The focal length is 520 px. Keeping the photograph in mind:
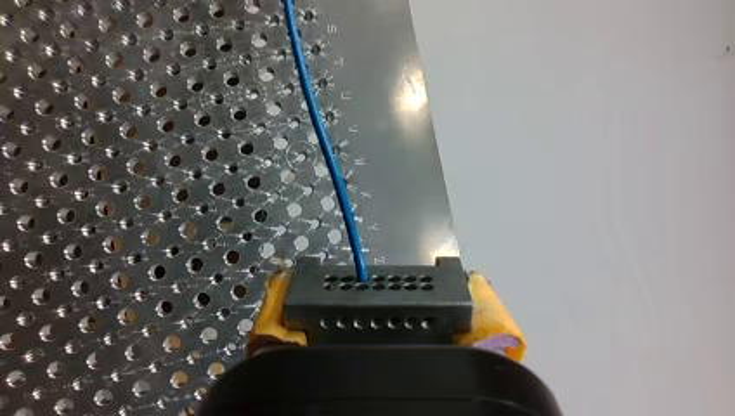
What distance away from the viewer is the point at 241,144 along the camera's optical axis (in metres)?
0.300

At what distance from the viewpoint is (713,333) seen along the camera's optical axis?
355 mm

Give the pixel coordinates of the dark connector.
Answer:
(377, 288)

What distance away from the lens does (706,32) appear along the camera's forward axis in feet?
1.183

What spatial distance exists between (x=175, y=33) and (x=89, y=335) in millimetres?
172

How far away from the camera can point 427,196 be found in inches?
12.33

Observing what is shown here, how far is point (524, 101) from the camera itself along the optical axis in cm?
33.7

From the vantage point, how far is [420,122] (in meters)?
0.314

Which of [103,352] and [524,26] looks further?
[524,26]

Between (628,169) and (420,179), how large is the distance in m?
0.145

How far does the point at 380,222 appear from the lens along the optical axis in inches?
12.14

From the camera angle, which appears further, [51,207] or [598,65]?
[598,65]

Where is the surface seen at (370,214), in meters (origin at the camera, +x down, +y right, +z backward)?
(-0.005, 0.000, -0.308)

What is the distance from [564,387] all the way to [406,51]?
0.235m

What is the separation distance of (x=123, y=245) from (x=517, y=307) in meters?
0.237

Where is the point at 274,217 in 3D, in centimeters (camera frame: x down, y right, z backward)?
(-0.3, -5.4, -29.9)

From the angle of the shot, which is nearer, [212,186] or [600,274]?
[212,186]

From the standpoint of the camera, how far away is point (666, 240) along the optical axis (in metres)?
0.351
